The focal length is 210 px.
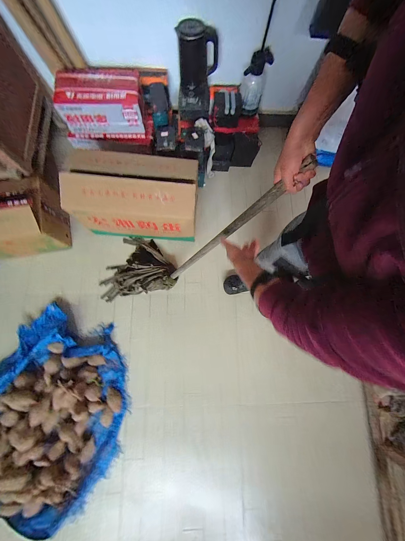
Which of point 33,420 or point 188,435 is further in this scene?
point 188,435

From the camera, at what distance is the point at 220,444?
1083mm

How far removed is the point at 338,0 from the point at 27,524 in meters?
2.391

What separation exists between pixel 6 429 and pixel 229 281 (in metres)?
1.258

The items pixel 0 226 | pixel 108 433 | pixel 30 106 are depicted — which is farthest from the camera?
pixel 30 106

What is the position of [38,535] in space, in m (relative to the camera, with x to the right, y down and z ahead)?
(-0.669, 1.081, 0.848)

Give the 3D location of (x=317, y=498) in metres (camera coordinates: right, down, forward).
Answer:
(0.564, 1.121, 1.023)

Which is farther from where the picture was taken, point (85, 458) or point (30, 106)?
point (30, 106)

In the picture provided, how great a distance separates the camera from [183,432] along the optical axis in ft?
3.554

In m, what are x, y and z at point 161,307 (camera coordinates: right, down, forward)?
(-0.236, 0.216, 1.201)

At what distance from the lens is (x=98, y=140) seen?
3.700 ft

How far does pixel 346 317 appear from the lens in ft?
0.788

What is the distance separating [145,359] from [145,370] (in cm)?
5.7

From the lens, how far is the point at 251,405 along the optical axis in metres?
1.113

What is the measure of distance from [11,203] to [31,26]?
74.5cm

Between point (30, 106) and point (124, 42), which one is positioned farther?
point (30, 106)

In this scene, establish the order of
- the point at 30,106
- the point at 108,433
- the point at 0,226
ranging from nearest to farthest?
1. the point at 0,226
2. the point at 108,433
3. the point at 30,106

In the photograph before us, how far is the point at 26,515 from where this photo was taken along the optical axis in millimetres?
878

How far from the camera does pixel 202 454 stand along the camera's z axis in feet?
3.523

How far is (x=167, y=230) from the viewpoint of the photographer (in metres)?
1.093

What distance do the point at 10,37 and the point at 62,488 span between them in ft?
6.426

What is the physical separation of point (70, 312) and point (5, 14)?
129.4 cm

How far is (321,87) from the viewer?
0.355 m
